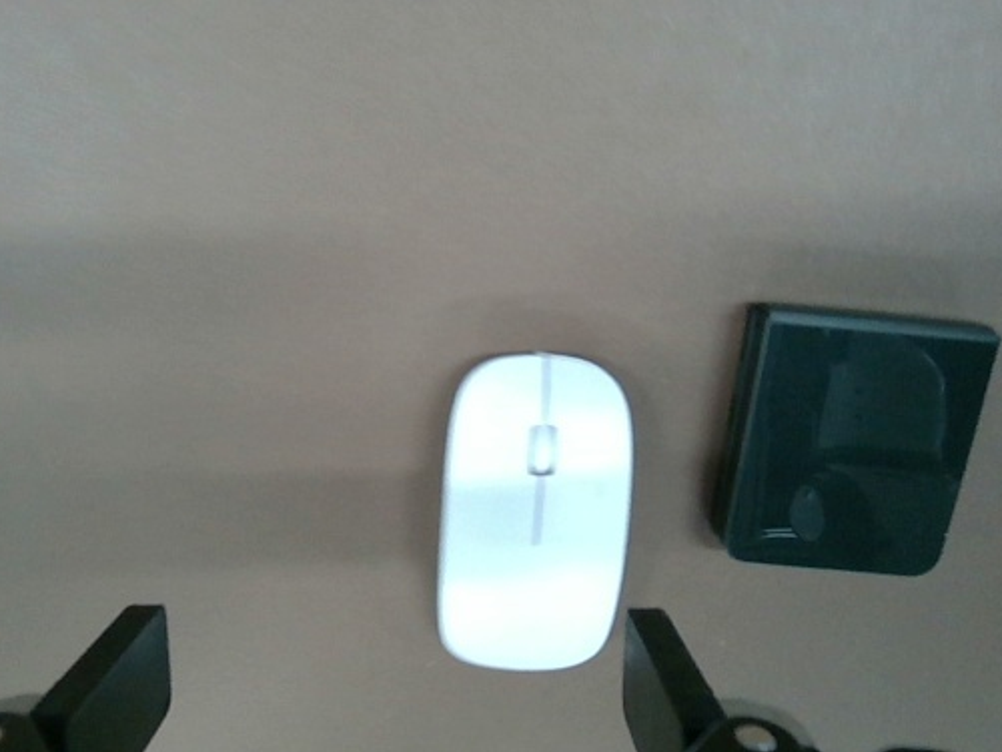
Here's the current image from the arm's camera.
Q1. Does the mouse fit in 34 millimeters of space side to side?
[a] Yes [b] No
A1. b

